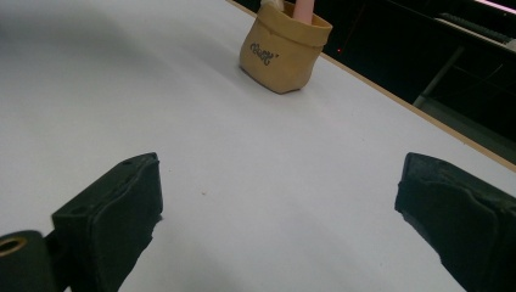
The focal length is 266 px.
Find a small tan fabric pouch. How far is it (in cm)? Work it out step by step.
Position in the image: (284, 53)
Edge pixels: (264, 85), (295, 20)
Size in the image = sqrt((295 - 264)**2 + (85 - 20)**2) = 72 px
Real size ~ 7.1 cm
Depth = focal length * real size / size in the image = 266 * 7.1 / 72 = 26.2 cm
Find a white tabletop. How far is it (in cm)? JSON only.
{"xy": [121, 92], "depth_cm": 21.1}
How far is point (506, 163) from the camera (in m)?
0.39
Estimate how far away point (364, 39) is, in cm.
170.6
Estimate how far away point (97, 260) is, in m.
0.06
